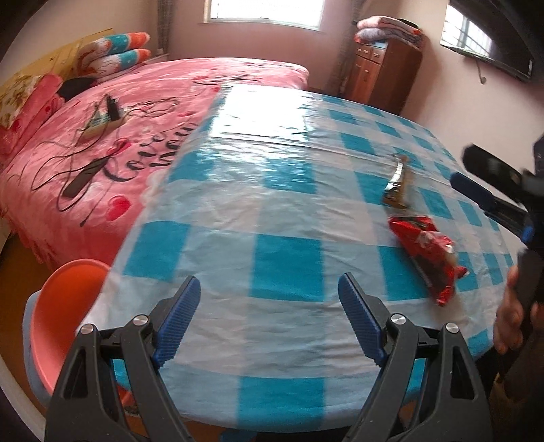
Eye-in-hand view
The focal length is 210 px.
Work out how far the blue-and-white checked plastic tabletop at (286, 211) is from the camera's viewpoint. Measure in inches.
7.5 in
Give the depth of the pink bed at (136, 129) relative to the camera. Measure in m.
0.464 m
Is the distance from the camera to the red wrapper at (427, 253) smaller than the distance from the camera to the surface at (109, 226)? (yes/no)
Yes
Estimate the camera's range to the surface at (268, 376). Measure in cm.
10.5 cm
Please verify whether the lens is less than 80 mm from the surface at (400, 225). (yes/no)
No
